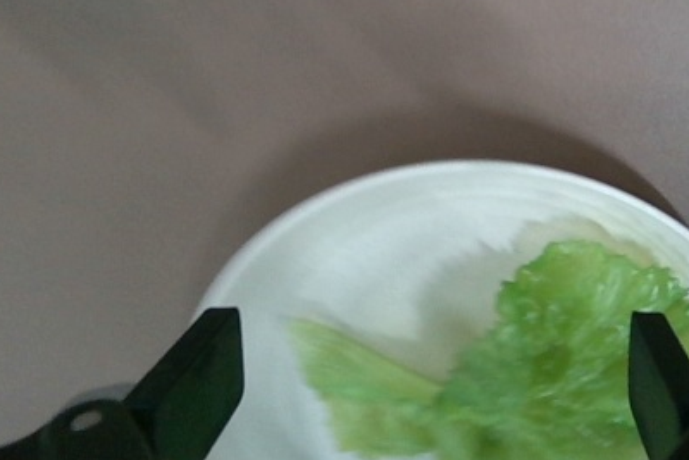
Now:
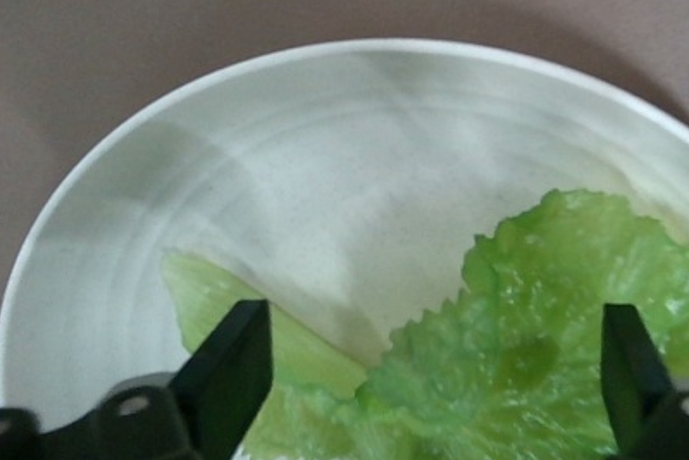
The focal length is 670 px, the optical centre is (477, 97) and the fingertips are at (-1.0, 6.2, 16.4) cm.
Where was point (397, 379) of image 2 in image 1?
[460, 387]
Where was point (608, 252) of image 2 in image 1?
[593, 281]
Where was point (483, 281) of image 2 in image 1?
[510, 312]
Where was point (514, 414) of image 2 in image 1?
[546, 402]
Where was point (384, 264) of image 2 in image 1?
[441, 308]
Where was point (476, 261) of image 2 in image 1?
[504, 299]
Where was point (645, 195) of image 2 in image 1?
[615, 235]
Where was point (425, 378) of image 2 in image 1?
[480, 384]
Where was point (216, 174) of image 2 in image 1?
[315, 262]
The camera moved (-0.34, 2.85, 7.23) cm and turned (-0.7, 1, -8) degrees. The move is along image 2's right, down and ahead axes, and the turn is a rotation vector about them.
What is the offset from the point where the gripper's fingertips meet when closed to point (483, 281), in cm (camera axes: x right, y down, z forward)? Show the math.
Match in image 1: (510, 312)
Lens distortion: small
With the camera's turn undone = (510, 312) rotated by (0.7, -1, 8) degrees = (469, 305)
Shift in y = 305 − 281 = 24 px
Pixels from centre = 305 − 97 = 208 px
Depth = (focal length × move down − pixels from centre × move ahead) ÷ shift = (670 × 2.85 − 208 × 7.23) ÷ 24 = (1909.5 − 1503.84) ÷ 24 = 405.66 ÷ 24 = 16.9 cm
Right of the camera = (x − centre x) × depth ÷ focal length = (483 − 477) × 16.9 ÷ 670 = 0.2 cm
Down from the camera = (y − centre y) × depth ÷ focal length = (281 − 97) × 16.9 ÷ 670 = 4.6 cm
From the fingertips = (right, down, depth) − fingertips = (0.2, 4.6, 16.9) − (-1.0, 6.2, 16.4) = (1.2, -1.6, 0.5) cm
Would closing now pinch that exact spot? maybe
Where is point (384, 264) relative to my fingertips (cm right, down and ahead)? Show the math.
Match in image 1: (441, 308)
Lens distortion: small
With the camera's turn undone = (441, 308) rotated by (0.7, -1, 8) degrees = (401, 292)
Shift in y = 292 − 264 = 28 px
Pixels from centre = 292 − 97 = 195 px
Depth = (focal length × move down − pixels from centre × move ahead) ÷ shift = (670 × 2.85 − 195 × 7.23) ÷ 28 = (1909.5 − 1409.85) ÷ 28 = 499.65 ÷ 28 = 17.8 cm
Right of the camera = (x − centre x) × depth ÷ focal length = (384 − 477) × 17.8 ÷ 670 = -2.5 cm
Down from the camera = (y − centre y) × depth ÷ focal length = (264 − 97) × 17.8 ÷ 670 = 4.4 cm
From the fingertips = (right, down, depth) − fingertips = (-2.5, 4.4, 17.8) − (-1.0, 6.2, 16.4) = (-1.5, -1.8, 1.4) cm
Would closing now pinch that exact spot? no
